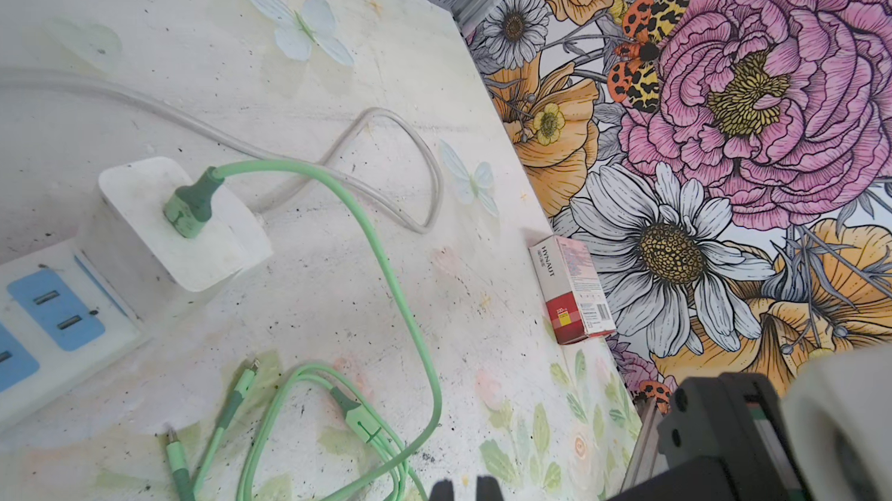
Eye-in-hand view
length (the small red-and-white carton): 5.3 inches
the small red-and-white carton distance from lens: 21.0 inches
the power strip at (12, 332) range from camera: 6.2 inches
